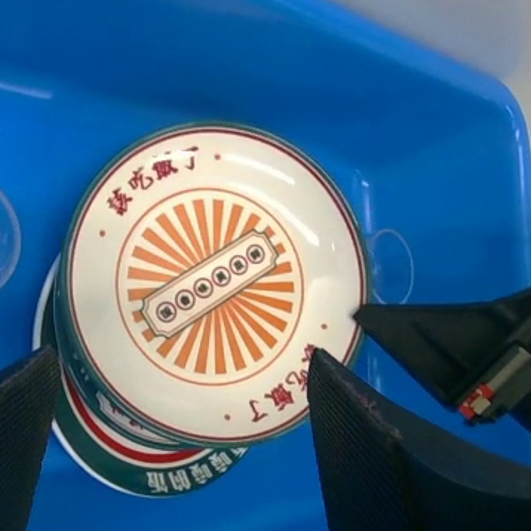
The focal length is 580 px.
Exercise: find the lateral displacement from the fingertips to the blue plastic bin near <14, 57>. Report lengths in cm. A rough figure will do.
left 10 cm
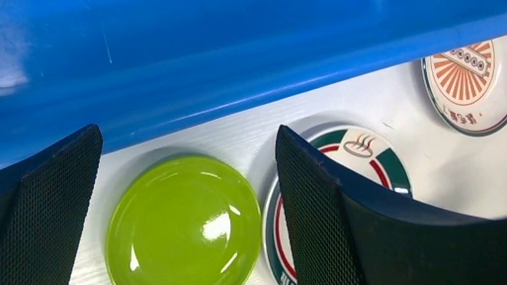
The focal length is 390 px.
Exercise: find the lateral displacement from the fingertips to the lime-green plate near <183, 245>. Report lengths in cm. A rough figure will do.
left 1 cm
